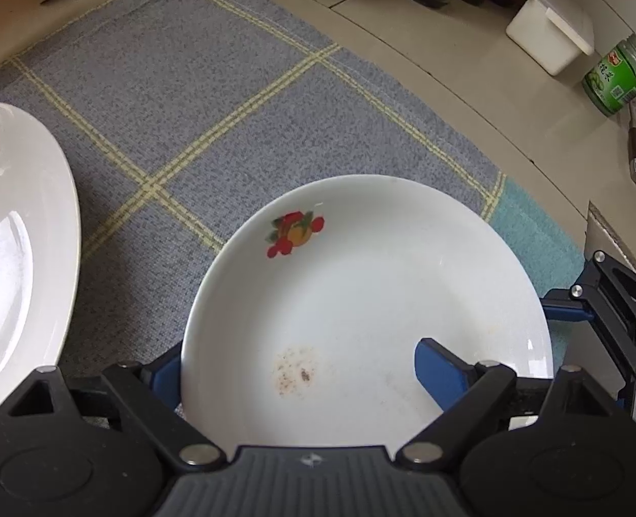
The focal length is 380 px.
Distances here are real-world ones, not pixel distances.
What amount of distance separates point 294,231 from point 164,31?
183 mm

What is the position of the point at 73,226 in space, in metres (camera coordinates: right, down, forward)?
(-0.096, -0.012, 0.126)

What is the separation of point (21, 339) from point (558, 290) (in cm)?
27.6

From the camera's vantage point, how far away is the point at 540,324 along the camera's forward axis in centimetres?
17.0

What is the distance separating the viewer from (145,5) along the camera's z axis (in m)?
0.216

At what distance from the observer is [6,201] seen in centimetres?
14.0

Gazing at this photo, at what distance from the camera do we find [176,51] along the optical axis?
0.688 feet

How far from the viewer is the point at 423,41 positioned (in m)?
0.298

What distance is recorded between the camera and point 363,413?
0.523ft

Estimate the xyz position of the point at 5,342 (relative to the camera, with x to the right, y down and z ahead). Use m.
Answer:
(-0.139, 0.038, 0.123)

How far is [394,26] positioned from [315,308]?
27.5cm

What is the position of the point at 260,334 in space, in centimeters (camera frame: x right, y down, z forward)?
(-2.4, 3.2, 15.4)

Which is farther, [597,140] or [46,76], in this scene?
[597,140]

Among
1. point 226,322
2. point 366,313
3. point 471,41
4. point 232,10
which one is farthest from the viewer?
point 471,41

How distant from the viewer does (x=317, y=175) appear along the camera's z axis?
0.206 m

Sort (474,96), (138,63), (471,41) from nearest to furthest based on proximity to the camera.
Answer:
(138,63) → (474,96) → (471,41)

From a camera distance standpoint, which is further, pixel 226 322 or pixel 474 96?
pixel 474 96

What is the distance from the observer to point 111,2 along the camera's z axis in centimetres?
20.8

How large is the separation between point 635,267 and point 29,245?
0.510 m

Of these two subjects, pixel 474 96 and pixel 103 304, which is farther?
pixel 474 96

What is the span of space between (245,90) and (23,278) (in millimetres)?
164

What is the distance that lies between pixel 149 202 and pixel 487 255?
0.568ft

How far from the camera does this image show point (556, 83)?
1.223 feet
